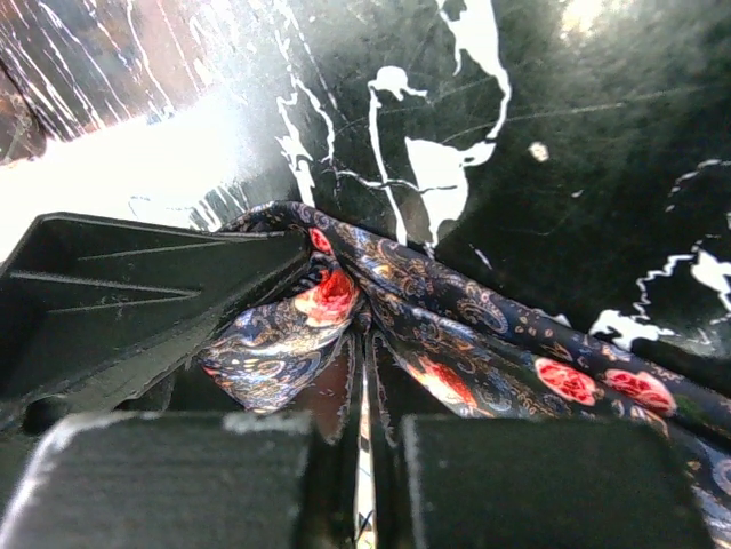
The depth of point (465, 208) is 8.5 centimetres.
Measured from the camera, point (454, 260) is 9.9 centimetres away.
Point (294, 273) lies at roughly 13.4 centimetres from the camera.
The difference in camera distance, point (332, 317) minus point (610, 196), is 6.9 centimetres.
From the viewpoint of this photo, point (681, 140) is 5.2 centimetres away.
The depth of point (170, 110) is 16.0 centimetres.
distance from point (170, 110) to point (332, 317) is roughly 9.8 centimetres
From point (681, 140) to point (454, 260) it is 5.2 centimetres.
